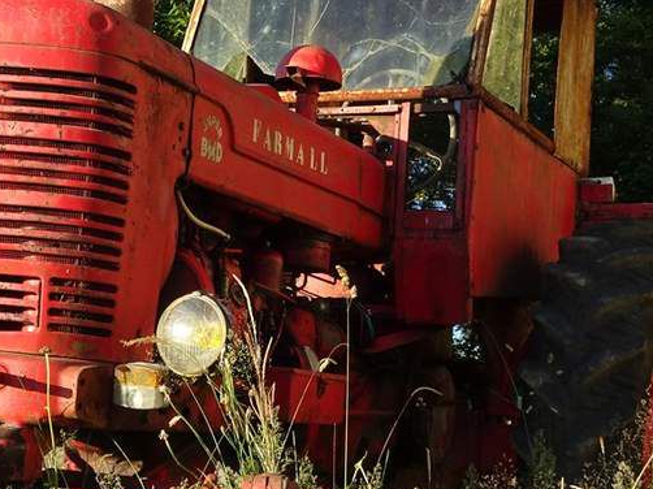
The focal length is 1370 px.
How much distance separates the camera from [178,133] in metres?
3.82

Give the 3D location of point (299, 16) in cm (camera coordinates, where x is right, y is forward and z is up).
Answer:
(-11, 560, 92)

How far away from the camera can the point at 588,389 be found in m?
5.02

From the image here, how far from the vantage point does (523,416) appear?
5.09 metres

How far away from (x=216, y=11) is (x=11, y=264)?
2.58 m

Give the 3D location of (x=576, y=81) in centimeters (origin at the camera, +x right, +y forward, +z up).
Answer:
(118, 662, 77)

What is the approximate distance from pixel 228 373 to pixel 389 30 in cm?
239

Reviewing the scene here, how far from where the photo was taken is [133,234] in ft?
11.8

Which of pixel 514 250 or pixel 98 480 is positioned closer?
pixel 98 480

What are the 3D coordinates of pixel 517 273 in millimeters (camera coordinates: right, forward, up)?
(772, 5606, -121)

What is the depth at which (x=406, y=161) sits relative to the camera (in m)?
5.18

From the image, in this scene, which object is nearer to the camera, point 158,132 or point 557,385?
point 158,132

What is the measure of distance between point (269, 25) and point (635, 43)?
491 inches

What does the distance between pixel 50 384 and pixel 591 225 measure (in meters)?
3.38

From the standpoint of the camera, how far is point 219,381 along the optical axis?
3.54m

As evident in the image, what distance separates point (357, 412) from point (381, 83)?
4.43ft

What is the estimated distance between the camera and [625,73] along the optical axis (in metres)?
17.5

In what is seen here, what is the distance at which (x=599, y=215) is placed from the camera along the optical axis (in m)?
7.03

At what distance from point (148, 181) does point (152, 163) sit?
0.18ft

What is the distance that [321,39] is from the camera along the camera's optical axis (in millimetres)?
5514

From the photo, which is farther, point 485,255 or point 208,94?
point 485,255
